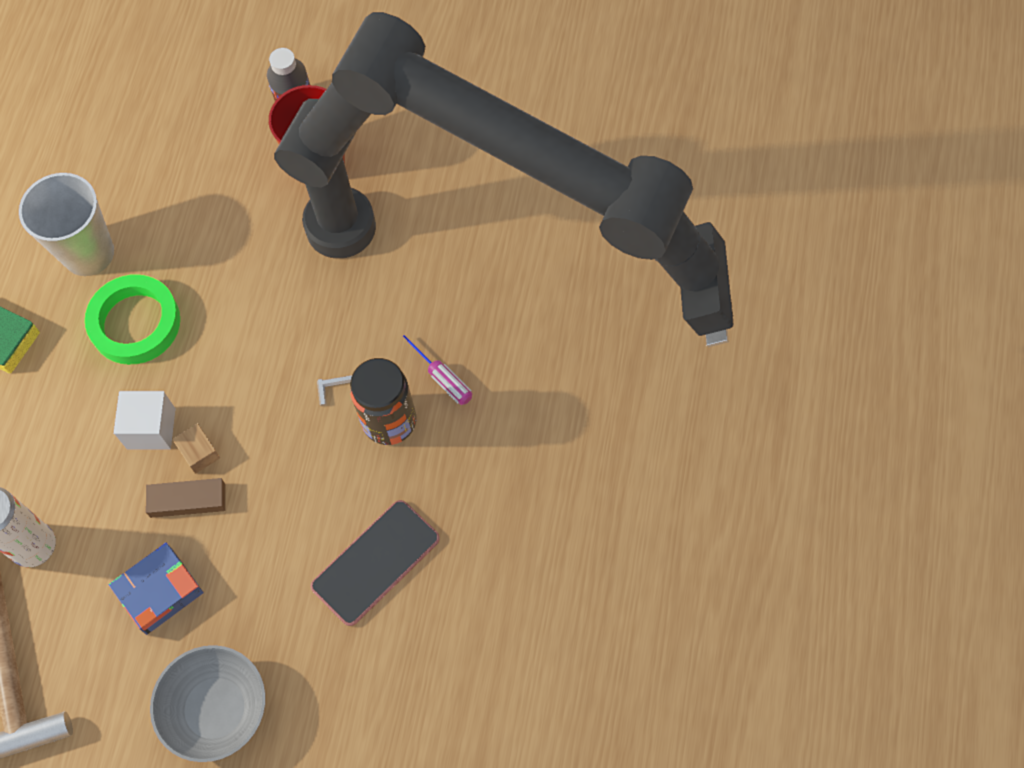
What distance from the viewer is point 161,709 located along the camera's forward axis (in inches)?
58.28

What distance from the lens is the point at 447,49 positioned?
1827 mm

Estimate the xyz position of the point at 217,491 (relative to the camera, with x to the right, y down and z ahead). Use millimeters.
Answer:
(-332, 121, 1578)

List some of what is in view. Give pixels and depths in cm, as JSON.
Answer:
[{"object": "jar", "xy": [383, 401], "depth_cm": 150.9}, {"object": "screwdriver", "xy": [446, 379], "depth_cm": 162.1}]

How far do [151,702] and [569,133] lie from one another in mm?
848

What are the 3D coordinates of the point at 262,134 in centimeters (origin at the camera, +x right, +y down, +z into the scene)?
(-31.9, -31.9, 178.6)

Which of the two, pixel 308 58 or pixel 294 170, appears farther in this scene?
pixel 308 58

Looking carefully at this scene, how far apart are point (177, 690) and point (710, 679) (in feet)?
1.872

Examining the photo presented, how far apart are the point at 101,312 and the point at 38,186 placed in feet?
0.535

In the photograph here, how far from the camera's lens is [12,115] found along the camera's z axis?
1.812 m

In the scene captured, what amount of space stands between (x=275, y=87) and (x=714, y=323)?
0.668 meters

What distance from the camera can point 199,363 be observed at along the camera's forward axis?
65.46 inches

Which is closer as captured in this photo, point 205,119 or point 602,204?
point 602,204

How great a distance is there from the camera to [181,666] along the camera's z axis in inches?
58.88

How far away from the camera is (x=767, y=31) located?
181.9 centimetres

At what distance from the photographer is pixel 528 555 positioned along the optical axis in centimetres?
155.5

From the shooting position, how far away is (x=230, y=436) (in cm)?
162.4

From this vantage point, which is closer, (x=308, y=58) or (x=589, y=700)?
(x=589, y=700)
